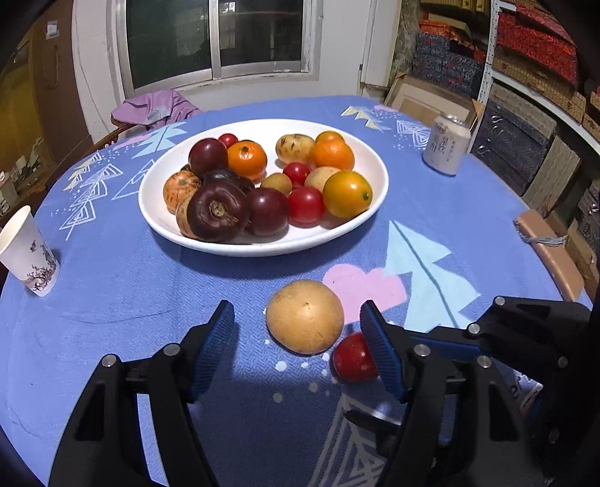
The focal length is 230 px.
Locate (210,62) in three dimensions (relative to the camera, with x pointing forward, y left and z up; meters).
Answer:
(0.929, 0.491, 1.050)

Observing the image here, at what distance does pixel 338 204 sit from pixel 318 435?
0.501ft

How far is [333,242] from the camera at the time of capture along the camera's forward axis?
0.634 feet

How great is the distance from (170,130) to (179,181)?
11.27 inches

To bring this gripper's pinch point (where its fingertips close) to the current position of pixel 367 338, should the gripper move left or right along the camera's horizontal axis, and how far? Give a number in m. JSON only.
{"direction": "right", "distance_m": 0.036}

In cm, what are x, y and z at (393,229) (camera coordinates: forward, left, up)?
(20.7, -9.3, 1.7)

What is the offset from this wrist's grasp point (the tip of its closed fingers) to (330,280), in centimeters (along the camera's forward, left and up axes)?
(3.7, -2.5, 1.0)

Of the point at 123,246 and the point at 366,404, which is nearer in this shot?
the point at 366,404

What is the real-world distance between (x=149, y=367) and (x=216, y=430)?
0.239 ft

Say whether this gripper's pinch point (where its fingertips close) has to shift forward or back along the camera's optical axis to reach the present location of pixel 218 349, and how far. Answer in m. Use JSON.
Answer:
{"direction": "back", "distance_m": 0.035}

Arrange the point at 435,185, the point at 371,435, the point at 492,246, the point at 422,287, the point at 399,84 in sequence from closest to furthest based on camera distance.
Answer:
the point at 371,435 → the point at 422,287 → the point at 492,246 → the point at 435,185 → the point at 399,84

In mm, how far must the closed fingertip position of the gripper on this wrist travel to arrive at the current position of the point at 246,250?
45

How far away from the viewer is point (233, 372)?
12.2 cm

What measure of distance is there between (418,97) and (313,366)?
1471 mm

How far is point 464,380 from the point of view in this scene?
0.189 feet

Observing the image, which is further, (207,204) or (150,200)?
(150,200)

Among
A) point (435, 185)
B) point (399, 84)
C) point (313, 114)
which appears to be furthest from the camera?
point (399, 84)

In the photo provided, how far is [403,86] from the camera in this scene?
106.8 centimetres

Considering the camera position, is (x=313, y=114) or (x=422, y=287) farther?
(x=313, y=114)

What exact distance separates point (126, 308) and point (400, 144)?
44.7 cm

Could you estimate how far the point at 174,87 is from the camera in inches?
37.40

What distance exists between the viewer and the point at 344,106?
1.531ft

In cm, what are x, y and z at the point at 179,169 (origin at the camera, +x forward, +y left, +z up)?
(24.3, 14.2, 9.5)

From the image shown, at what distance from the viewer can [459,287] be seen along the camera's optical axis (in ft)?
0.54

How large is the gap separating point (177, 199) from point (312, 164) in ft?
0.45

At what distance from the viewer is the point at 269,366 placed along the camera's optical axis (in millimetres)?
126

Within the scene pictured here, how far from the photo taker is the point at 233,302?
0.503 ft
